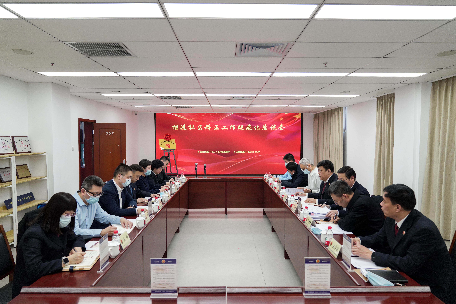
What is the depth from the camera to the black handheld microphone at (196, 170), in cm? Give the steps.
Opposite edges: (196, 162), (196, 177)
True span parallel to the image plane ≈ 33.8 cm
Apparent span = 177 − 162 = 15 px
Focal length ≈ 300 px
Depth = focal length × true span ÷ apparent span = 300 × 33.8 ÷ 15 = 676.0 cm
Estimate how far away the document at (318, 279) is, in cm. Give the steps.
Opposite edges: (317, 257), (317, 297)
True span parallel to the image plane ≈ 23.1 cm
Apparent span = 297 − 257 = 40 px
Depth = focal length × true span ÷ apparent span = 300 × 23.1 ÷ 40 = 173.2 cm
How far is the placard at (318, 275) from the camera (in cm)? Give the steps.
Opposite edges: (317, 257), (317, 297)
True span parallel to the image plane ≈ 23.1 cm
Apparent span = 297 − 257 = 40 px
Depth = focal length × true span ÷ apparent span = 300 × 23.1 ÷ 40 = 173.2 cm
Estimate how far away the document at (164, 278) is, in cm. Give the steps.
Opposite edges: (164, 258), (164, 298)
True span parallel to the image plane ≈ 23.2 cm
Apparent span = 298 − 258 = 40 px
Depth = focal length × true span ÷ apparent span = 300 × 23.2 ÷ 40 = 174.0 cm
